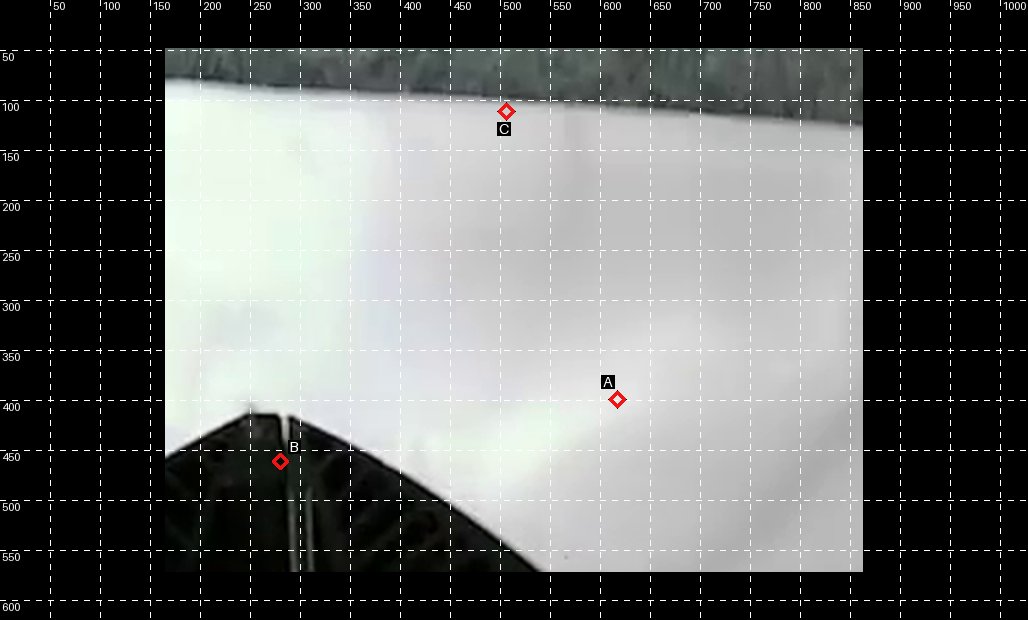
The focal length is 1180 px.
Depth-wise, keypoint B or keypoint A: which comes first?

Keypoint B

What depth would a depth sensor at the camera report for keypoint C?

Around 17.8 centimetres

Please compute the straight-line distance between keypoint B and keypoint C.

Around 7.6 centimetres

